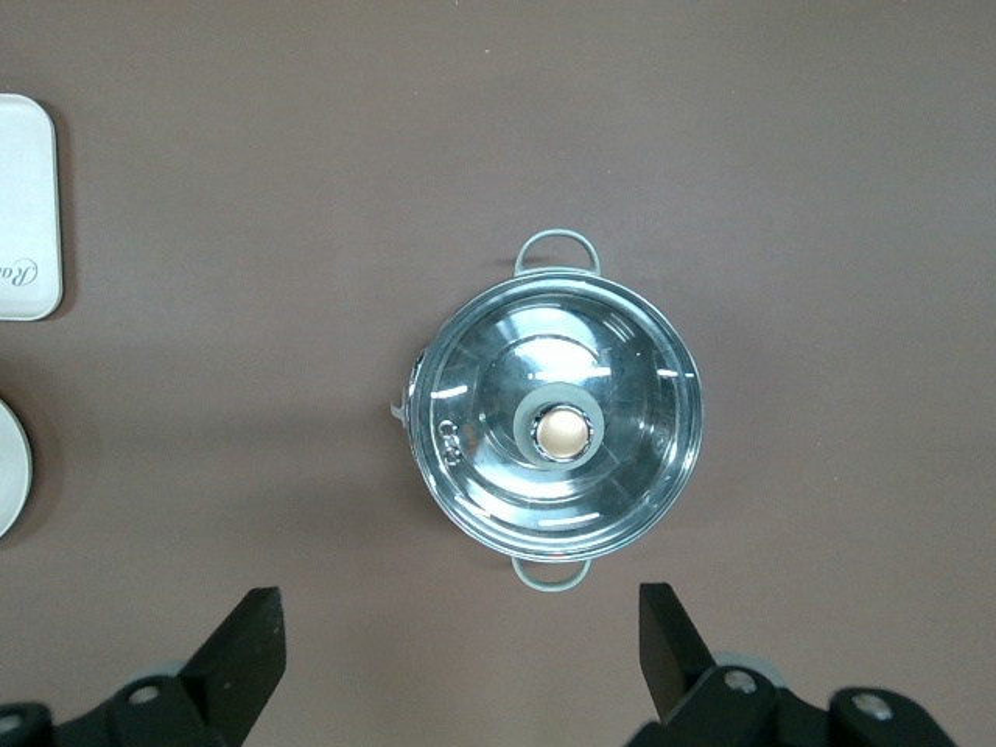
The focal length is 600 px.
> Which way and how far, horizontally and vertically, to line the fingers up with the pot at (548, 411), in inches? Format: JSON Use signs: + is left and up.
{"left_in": -1.9, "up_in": 0.0}
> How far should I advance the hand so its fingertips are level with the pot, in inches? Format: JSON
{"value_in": 11.1}
